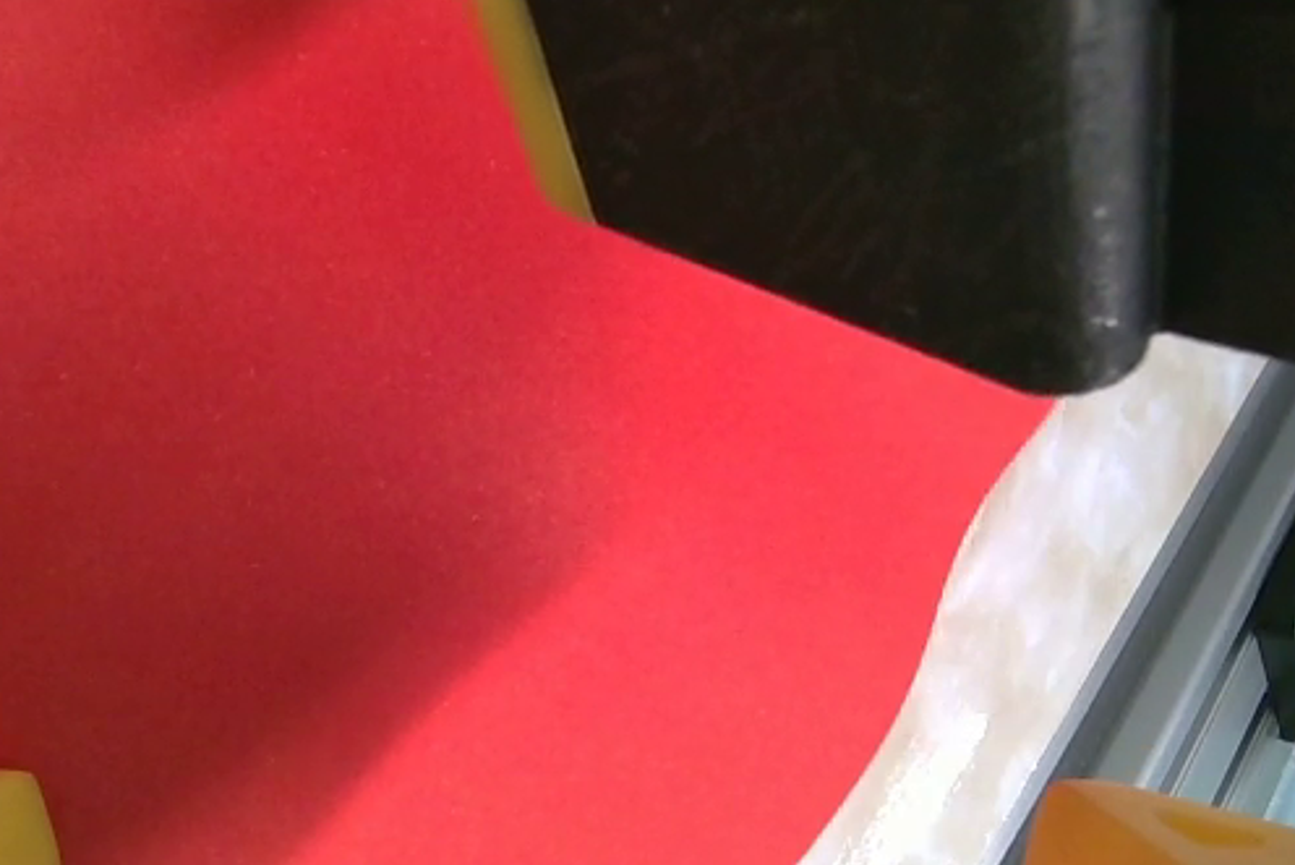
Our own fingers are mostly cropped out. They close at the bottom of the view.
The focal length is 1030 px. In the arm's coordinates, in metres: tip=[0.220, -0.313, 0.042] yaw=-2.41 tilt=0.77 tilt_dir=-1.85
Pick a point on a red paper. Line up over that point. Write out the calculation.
Red paper: at (432, 573)
Spot straight below the gripper: (376, 738)
Gap right in the image ≈ 0.008 m
Gap up in the image ≈ 0.017 m
Image right, in the arm's axes = (cos(yaw), sin(yaw)) = (cos(-2.41), sin(-2.41)) = (-0.744, -0.668)
Image up, in the arm's axes = (-sin(yaw), cos(yaw)) = (0.668, -0.744)
Move = gap right × image right + gap up × image up = 0.008 × (-0.744, -0.668) + 0.017 × (0.668, -0.744) = (0.005, -0.018) m
Goal = tip + move = (0.220, -0.313) + (0.005, -0.018) = (0.225, -0.331) m
Distance to move = √(0.005² + (-0.018)²) = 0.019 m
Lined up already (within 0.02 m)? 0.019 < 0.02, so yes
